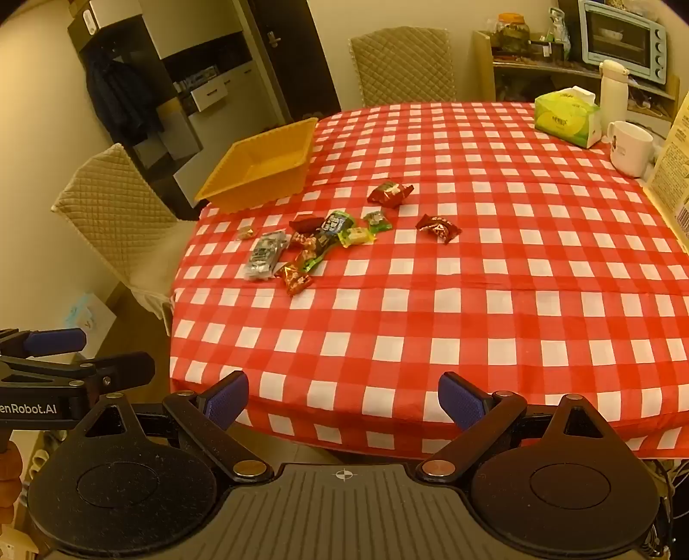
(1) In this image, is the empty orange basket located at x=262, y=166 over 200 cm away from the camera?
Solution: no
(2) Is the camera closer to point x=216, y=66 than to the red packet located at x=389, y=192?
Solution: no
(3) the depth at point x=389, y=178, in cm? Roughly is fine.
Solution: The camera is 51 cm from point x=389, y=178.
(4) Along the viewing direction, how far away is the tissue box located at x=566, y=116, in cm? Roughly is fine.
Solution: About 45 cm.
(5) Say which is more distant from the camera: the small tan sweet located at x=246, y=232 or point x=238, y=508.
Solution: That's the small tan sweet located at x=246, y=232.
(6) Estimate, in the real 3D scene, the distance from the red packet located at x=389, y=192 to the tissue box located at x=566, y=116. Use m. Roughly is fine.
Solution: My estimate is 0.43 m.
